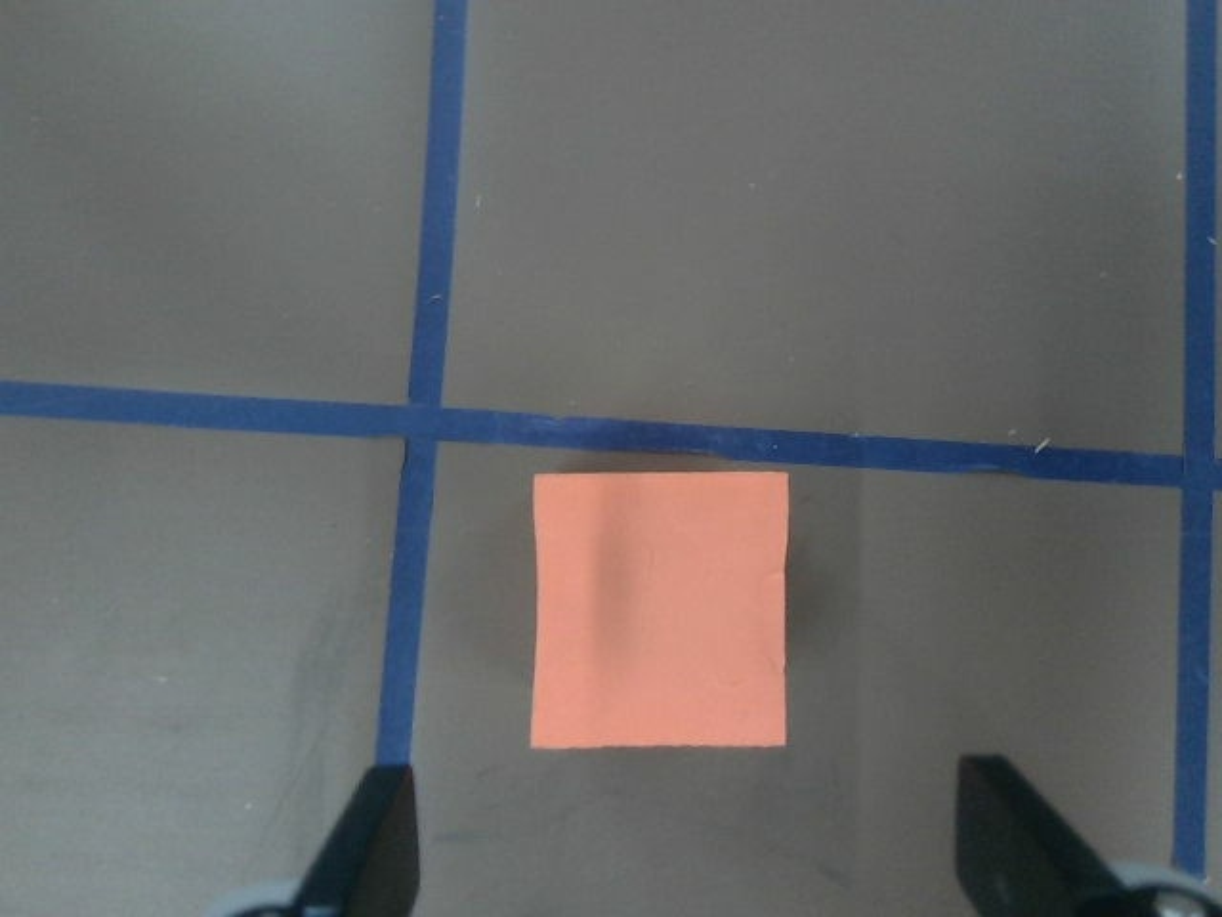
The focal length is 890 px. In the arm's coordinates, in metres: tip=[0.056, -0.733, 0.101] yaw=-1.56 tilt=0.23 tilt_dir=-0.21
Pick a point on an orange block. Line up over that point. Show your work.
Orange block: pixel (659, 640)
Going straight down, the gripper lands at: (661, 739)
Error right in the picture ≈ -0.001 m
Error up in the picture ≈ 0.022 m
Picture right, in the arm's axes = (cos(yaw), sin(yaw)) = (cos(-1.56), sin(-1.56)) = (0.011, -1.000)
Picture up, in the arm's axes = (-sin(yaw), cos(yaw)) = (1.000, 0.011)
Move = error right × picture right + error up × picture up = -0.001 × (0.011, -1.000) + 0.022 × (1.000, 0.011) = (0.022, 0.001) m
Target = tip + move = (0.056, -0.733) + (0.022, 0.001) = (0.078, -0.732) m
Distance to move = √(0.022² + 0.001²) = 0.022 m
Lined up to begin with (within 0.02 m)? 0.022 ≥ 0.02, so no
